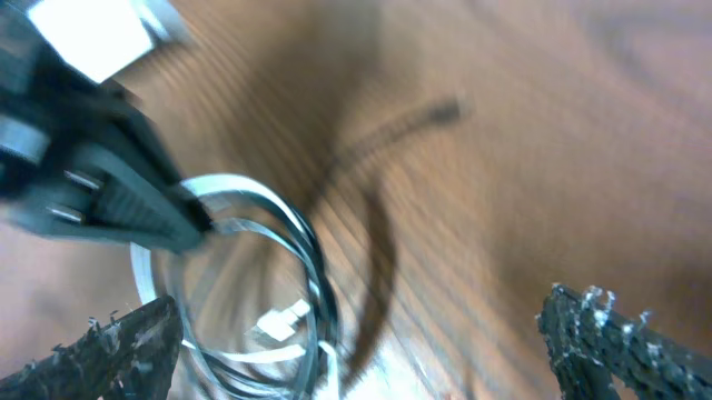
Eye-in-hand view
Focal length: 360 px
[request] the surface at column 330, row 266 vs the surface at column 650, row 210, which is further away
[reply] surface at column 330, row 266
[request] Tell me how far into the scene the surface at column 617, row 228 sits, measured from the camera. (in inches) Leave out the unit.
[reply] 6.7
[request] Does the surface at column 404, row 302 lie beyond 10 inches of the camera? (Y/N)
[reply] N
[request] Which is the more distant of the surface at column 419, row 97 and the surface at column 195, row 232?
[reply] surface at column 419, row 97
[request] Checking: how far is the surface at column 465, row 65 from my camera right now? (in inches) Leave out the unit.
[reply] 9.3
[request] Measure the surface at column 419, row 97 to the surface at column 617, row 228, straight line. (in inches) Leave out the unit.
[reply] 5.3
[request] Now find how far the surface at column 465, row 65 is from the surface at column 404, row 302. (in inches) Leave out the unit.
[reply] 6.2
